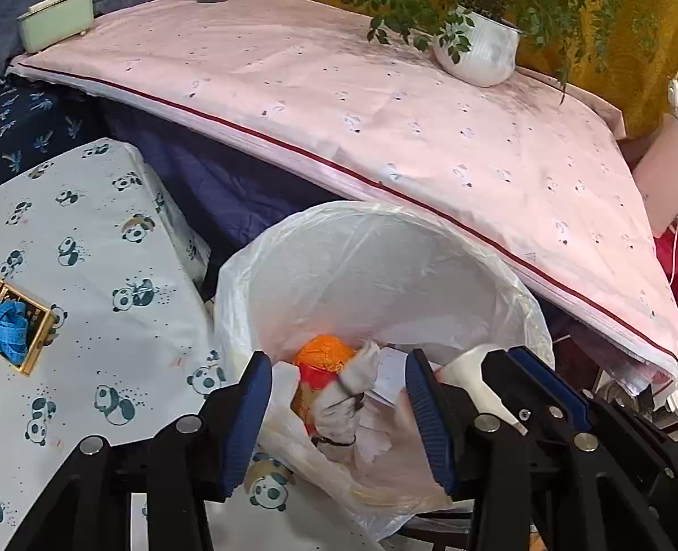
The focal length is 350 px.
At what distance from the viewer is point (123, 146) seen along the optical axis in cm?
32.5

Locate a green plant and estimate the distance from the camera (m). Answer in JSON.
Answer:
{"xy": [482, 48], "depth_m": 0.452}

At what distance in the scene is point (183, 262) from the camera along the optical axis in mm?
268

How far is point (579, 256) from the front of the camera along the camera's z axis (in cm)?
28.9

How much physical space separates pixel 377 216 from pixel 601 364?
14.19 inches

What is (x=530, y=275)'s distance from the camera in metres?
0.280

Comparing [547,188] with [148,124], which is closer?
[547,188]

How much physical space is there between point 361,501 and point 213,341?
138 millimetres

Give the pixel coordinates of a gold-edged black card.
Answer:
[34, 324]

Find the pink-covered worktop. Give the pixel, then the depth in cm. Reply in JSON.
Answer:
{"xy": [392, 127], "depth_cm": 35.4}

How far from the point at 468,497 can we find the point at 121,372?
0.211 metres

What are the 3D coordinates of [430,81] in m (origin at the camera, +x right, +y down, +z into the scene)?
(0.148, -0.310, 0.480)

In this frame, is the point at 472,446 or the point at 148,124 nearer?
the point at 472,446

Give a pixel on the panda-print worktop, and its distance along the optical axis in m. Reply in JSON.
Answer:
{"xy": [71, 386], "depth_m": 0.172}

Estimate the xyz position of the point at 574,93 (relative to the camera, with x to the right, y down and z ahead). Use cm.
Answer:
(56.3, -43.0, 60.0)

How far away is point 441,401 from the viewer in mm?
89

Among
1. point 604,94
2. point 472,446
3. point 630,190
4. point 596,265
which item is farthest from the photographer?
point 604,94

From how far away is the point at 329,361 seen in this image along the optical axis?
41.1cm

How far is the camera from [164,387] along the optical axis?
0.189m

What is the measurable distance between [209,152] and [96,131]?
30.8 cm

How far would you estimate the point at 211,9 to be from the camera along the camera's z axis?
2.035 ft
